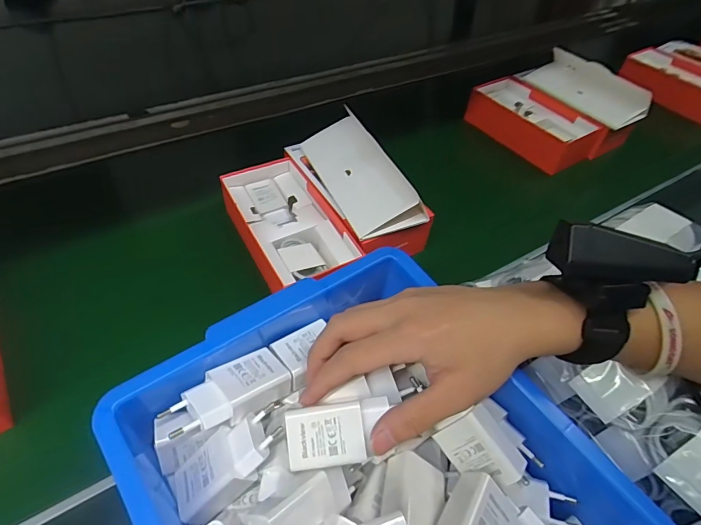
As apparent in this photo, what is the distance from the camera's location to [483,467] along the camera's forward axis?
264mm

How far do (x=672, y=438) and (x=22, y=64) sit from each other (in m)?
1.377

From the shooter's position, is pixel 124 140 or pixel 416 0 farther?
pixel 416 0

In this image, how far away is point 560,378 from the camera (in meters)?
0.324

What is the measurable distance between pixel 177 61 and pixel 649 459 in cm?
111.3

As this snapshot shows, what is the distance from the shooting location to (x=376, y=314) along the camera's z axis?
10.88 inches

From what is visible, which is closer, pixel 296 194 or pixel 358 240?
pixel 358 240

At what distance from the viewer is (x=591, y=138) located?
607 millimetres

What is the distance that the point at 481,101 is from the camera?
64.7 cm

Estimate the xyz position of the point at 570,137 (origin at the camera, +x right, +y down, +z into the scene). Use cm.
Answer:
(30.8, -17.5, 59.9)

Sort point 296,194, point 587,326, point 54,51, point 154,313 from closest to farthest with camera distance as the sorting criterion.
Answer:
point 587,326
point 296,194
point 154,313
point 54,51

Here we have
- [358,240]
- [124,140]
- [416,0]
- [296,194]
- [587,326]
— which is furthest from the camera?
[416,0]

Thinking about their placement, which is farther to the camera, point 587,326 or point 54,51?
point 54,51

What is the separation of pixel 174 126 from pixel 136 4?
533 mm

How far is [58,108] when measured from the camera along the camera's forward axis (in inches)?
44.47

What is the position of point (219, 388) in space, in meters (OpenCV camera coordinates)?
(-0.085, 0.082, 0.279)

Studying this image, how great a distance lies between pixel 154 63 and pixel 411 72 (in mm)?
641

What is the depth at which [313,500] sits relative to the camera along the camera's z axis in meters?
0.250

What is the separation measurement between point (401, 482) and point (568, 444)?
0.109m

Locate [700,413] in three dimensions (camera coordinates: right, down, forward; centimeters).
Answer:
(22.9, 9.9, 28.0)

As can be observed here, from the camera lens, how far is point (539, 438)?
0.289 m

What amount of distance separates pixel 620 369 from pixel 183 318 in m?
0.632

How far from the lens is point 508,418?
30.9cm
